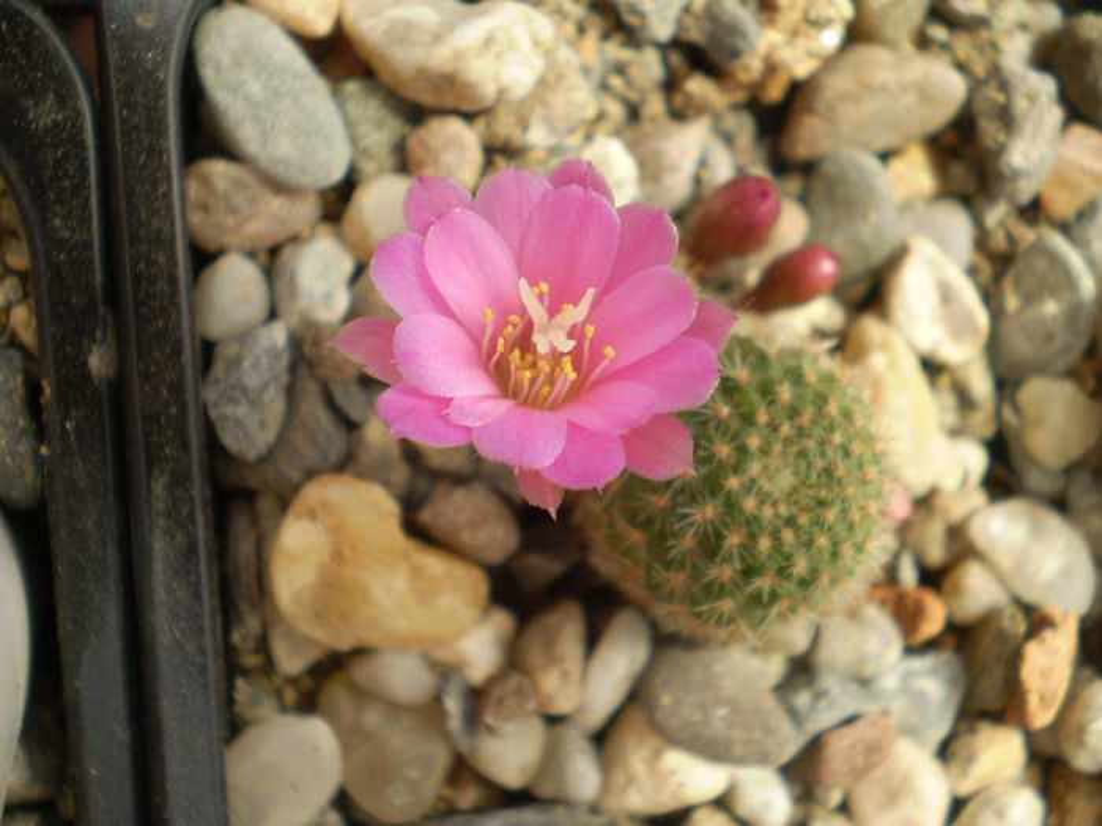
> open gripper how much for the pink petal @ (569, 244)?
0.007 metres
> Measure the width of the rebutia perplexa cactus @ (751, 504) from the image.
0.027 metres
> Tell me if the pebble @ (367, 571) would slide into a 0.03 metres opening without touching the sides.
Yes
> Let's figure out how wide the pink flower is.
0.029 metres
